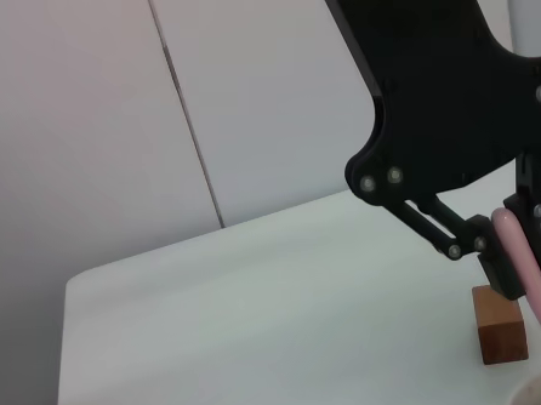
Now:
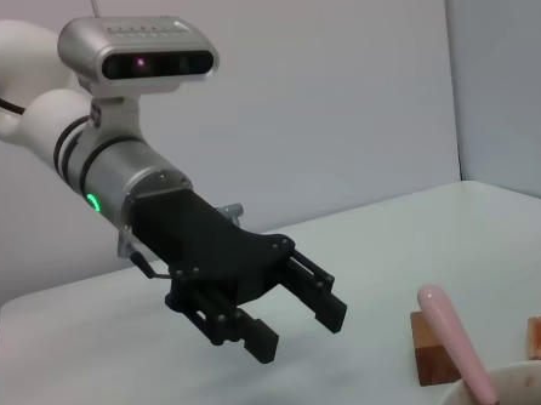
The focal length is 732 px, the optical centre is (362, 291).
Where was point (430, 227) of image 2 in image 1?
[490, 190]
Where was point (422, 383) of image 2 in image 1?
[486, 363]
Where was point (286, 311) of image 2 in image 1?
[345, 284]
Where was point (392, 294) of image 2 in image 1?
[452, 264]
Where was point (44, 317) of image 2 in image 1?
[109, 292]
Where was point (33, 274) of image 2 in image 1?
[97, 249]
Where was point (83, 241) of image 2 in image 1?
[143, 215]
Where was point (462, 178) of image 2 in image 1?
hidden
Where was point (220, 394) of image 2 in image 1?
[281, 374]
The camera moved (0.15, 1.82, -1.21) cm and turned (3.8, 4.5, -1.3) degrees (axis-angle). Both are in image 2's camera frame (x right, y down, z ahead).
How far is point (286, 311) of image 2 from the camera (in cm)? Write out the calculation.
In image 1: (345, 284)
Lens distortion: small
Without the rotation = (345, 284) rotated by (-3.8, -4.5, 1.3) degrees = (287, 332)
Disparity in y = 332 − 311 = 21 px
Pixels from centre = 332 − 291 = 41 px
Depth = (focal length × move down − pixels from centre × move ahead) ÷ disparity = (732 × 1.82 − 41 × (-1.21)) ÷ 21 = (1332.24 − (-49.61)) ÷ 21 = 1381.85 ÷ 21 = 65.8 cm
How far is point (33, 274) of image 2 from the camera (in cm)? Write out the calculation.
In image 1: (97, 249)
Lens distortion: small
Without the rotation = (97, 249) rotated by (-3.8, -4.5, 1.3) degrees = (31, 290)
Disparity in y = 290 − 274 = 16 px
Pixels from centre = 290 − 291 = -1 px
Depth = (focal length × move down − pixels from centre × move ahead) ÷ disparity = (732 × 1.82 − (-1) × (-1.21)) ÷ 16 = (1332.24 − 1.21) ÷ 16 = 1331.03 ÷ 16 = 83.2 cm
